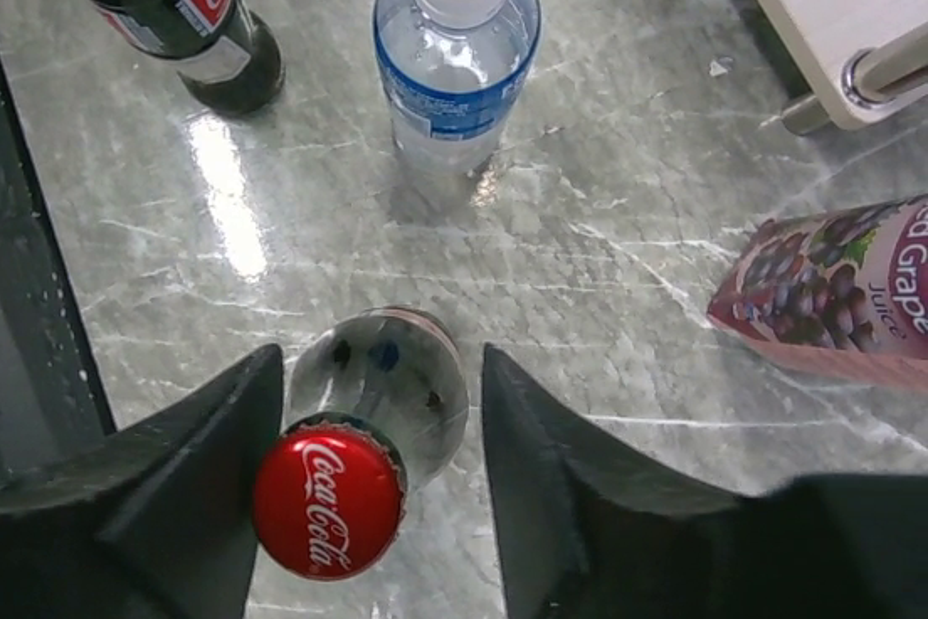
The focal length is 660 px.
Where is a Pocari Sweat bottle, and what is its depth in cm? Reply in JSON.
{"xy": [454, 4], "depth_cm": 19.7}
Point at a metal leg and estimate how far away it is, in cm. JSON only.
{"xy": [806, 115], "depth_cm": 37.6}
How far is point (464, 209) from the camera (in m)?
0.40
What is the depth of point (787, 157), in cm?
39.1
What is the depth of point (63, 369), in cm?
40.6
